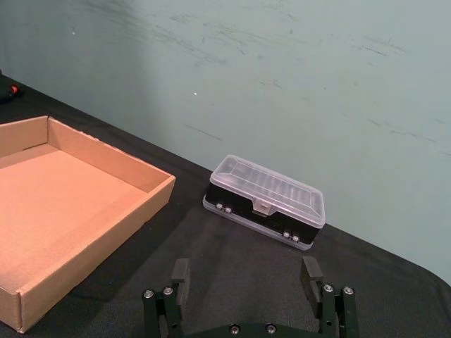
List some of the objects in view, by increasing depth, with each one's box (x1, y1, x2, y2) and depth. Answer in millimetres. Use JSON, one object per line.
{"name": "brown cardboard box", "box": [0, 116, 175, 333], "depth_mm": 304}
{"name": "clear plastic storage box", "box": [204, 155, 326, 250], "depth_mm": 345}

